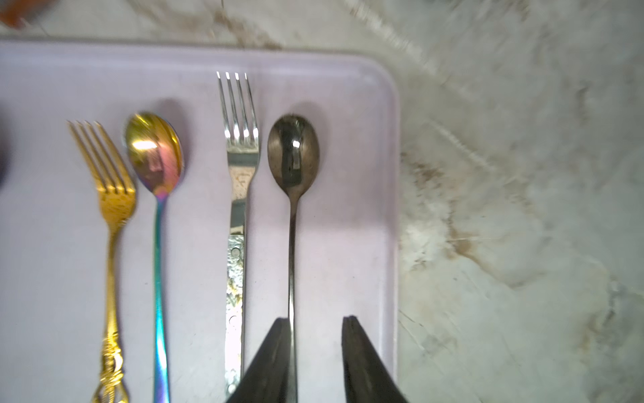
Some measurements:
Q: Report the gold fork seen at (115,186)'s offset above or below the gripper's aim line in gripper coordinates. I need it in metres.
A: 0.022 metres up
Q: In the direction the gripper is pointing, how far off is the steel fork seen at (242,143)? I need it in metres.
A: 0.111 metres
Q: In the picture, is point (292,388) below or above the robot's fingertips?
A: Below
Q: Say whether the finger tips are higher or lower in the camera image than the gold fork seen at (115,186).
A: Lower
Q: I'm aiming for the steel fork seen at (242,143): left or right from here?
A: Left
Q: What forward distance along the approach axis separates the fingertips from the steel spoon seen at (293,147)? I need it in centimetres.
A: 9.3 centimetres
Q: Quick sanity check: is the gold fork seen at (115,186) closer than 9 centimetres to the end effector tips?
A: No
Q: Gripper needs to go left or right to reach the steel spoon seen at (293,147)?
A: Left
